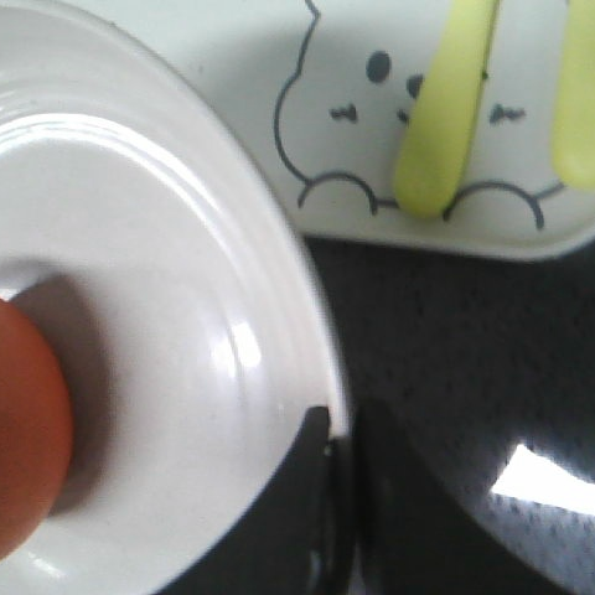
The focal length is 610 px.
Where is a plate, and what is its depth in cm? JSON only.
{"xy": [110, 210], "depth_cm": 14.2}
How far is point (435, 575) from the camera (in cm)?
6.3
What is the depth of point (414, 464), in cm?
8.9
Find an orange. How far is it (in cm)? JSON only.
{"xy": [11, 427], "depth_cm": 13.5}
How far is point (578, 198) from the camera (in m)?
0.184
